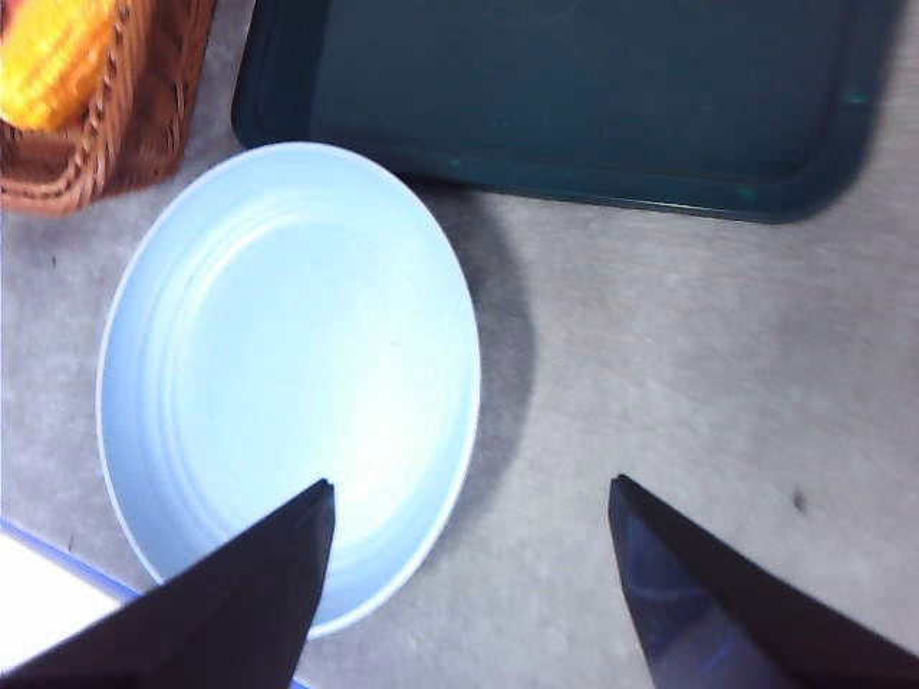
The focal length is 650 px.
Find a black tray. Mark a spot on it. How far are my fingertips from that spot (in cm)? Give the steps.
Where the fingertips would meet: pixel (476, 497), depth ≈ 12.3 cm
Black tray: pixel (728, 108), depth ≈ 21.8 cm
Forward = object depth − fingertip depth = 21.8 − 12.3 = 9.5 cm
Right of the fingertips ≈ 8.6 cm
Down from the fingertips ≈ -10.8 cm
Distance = √(forward² + right² + down²) = √(9.5² + 8.6² + (-10.8)²) = 16.8 cm
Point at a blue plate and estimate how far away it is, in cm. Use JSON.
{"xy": [292, 338], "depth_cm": 29.1}
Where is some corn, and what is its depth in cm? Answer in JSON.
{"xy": [55, 39], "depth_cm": 29.0}
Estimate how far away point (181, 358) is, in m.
0.313
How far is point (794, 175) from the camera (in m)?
0.207
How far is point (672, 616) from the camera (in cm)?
9.2
